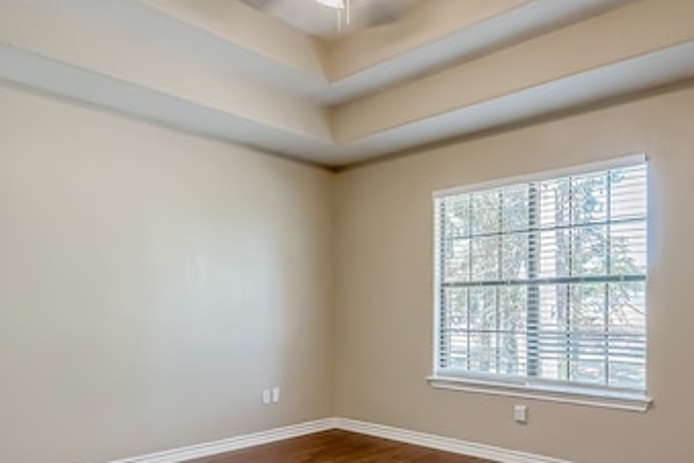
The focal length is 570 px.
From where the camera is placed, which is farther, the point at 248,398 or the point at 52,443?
the point at 248,398

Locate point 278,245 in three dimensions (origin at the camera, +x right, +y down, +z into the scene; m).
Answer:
(-0.60, 0.15, 5.27)

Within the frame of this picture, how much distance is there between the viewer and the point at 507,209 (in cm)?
445

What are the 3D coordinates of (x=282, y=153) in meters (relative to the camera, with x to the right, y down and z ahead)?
(-0.55, -0.68, 5.31)

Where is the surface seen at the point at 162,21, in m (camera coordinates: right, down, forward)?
(-1.04, -1.20, 3.55)

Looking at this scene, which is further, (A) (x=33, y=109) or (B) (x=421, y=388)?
(B) (x=421, y=388)

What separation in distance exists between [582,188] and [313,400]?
3129 millimetres

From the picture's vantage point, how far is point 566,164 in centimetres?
399

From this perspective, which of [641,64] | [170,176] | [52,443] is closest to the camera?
[641,64]

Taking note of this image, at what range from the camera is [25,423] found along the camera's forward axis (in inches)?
148

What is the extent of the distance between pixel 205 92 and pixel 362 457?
294 cm

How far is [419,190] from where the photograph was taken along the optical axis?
16.4 ft

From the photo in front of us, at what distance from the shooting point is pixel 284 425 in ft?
16.7

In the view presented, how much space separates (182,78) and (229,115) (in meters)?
0.41

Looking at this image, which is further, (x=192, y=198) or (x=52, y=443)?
(x=192, y=198)

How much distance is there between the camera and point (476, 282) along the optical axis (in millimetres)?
4591

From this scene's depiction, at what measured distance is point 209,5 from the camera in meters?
3.65

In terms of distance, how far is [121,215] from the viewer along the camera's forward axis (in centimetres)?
433

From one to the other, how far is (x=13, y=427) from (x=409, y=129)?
11.1 ft

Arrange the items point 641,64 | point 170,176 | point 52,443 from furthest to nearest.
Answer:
point 170,176 > point 52,443 > point 641,64

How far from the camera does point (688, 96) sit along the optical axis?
3398 mm

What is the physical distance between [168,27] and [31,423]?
8.64 ft

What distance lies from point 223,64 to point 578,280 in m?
2.90
